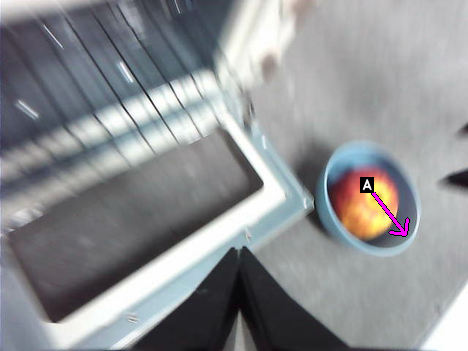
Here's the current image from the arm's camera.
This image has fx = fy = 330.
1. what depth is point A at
About 37.1 centimeters.
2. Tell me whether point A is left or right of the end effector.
Right.
